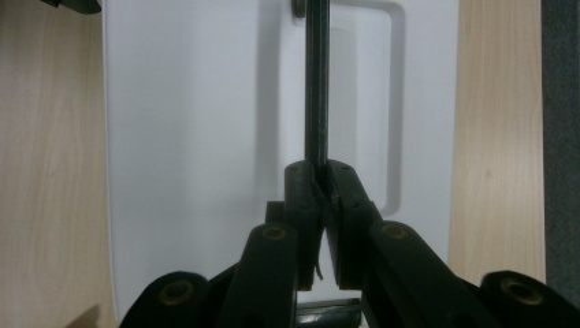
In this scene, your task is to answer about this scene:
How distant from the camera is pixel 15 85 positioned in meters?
0.252

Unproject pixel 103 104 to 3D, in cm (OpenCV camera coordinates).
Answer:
(-16.8, -5.3, 26.7)

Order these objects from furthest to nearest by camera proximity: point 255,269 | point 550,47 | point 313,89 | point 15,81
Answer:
point 550,47, point 15,81, point 313,89, point 255,269

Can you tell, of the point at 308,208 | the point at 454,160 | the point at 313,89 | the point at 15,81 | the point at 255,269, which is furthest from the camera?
the point at 454,160

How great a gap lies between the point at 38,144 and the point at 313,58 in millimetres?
266

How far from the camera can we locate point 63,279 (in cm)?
25.8

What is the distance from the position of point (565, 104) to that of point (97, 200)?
1.607 meters

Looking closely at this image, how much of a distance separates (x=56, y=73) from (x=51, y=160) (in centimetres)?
7.7

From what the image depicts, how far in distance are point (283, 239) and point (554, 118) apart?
1.548m

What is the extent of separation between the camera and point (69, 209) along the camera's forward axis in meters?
0.260

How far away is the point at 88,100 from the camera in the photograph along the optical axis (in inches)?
10.39

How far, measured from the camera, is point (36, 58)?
0.837ft

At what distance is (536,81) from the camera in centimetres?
37.3

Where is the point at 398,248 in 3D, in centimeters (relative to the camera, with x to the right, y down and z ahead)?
(2.5, 1.9, 6.8)

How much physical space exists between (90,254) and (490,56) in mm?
481

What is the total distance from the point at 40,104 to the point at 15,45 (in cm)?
5.2

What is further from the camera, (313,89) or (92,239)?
(92,239)

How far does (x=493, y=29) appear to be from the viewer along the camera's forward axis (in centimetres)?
36.0

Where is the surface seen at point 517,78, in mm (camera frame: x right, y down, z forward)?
(284, -106, 367)

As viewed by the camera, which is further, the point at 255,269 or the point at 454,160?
the point at 454,160

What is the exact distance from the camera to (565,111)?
3.911ft

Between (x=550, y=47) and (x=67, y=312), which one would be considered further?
(x=550, y=47)

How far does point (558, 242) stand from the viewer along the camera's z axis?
117.8cm
